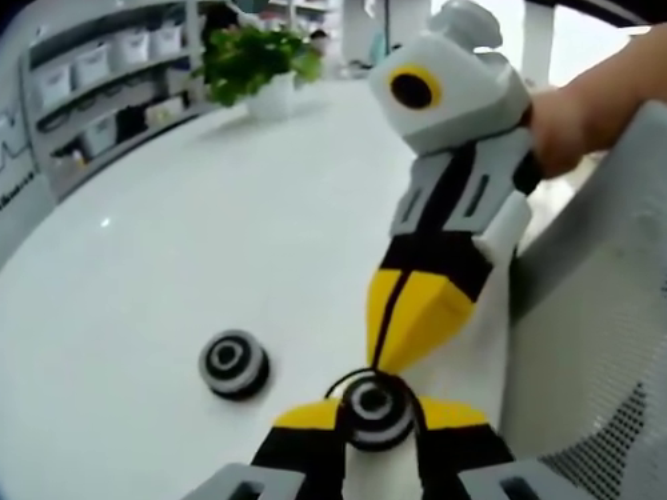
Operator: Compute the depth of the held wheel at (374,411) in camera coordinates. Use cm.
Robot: 11.9
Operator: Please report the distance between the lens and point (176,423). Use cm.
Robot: 13.5
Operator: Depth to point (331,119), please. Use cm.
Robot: 64.5
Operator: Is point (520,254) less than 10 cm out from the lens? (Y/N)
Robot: N
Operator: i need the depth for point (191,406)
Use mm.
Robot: 145
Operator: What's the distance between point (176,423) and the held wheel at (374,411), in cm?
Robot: 12.6
